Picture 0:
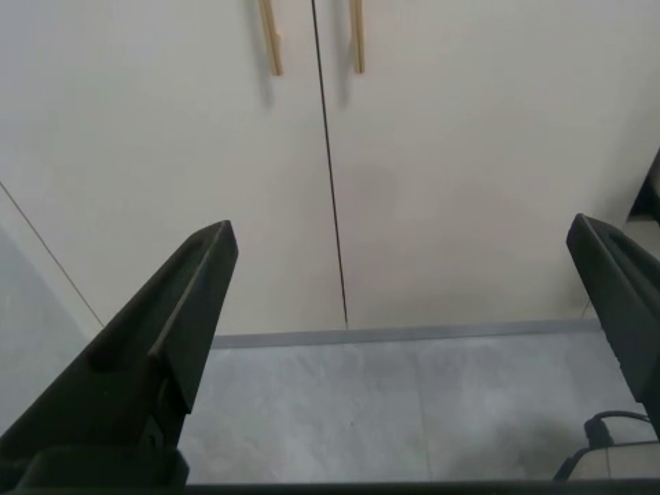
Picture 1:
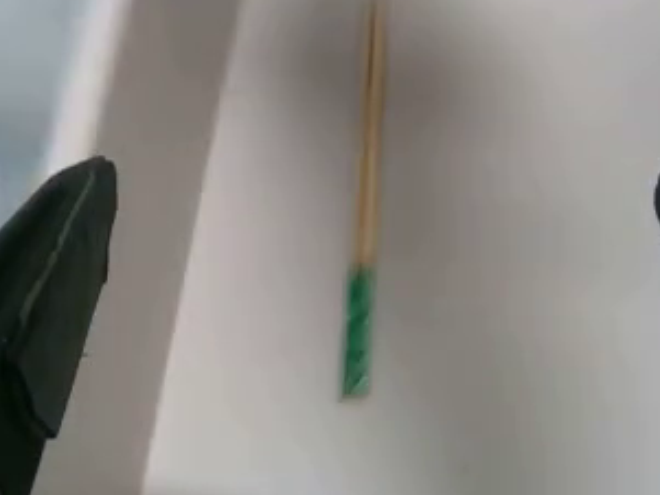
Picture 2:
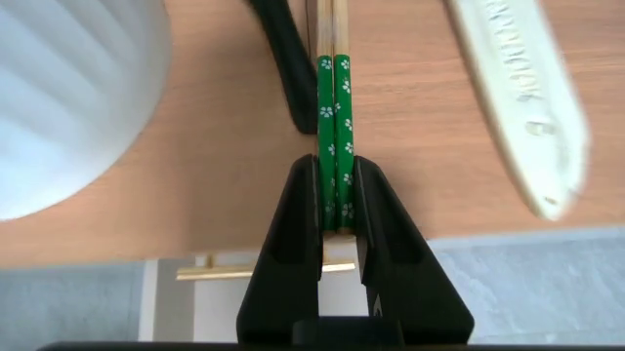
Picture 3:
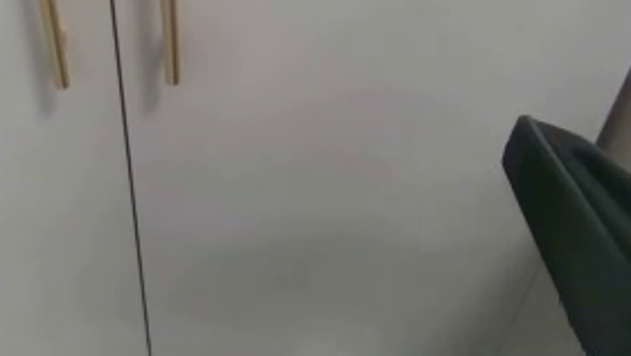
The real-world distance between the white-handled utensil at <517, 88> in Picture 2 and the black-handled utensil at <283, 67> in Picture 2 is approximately 145 millimetres.
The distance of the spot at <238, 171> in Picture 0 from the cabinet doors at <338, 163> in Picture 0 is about 121 millimetres.
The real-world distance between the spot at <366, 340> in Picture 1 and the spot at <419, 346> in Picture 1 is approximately 29 millimetres.
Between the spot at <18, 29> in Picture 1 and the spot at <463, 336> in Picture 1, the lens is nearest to the spot at <463, 336> in Picture 1.
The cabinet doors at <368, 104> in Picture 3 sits 603 millimetres from the camera.
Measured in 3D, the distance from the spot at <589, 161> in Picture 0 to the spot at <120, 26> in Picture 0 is 534 millimetres.
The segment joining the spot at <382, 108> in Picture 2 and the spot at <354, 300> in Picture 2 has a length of 388 millimetres.
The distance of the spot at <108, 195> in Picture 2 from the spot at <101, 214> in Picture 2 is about 11 millimetres.
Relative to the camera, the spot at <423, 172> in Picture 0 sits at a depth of 540 millimetres.
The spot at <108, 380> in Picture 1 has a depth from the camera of 345 millimetres.
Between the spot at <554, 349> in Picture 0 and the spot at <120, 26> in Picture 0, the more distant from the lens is the spot at <554, 349> in Picture 0.
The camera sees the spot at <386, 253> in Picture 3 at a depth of 741 millimetres.
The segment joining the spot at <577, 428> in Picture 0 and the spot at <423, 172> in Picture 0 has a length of 512 millimetres.
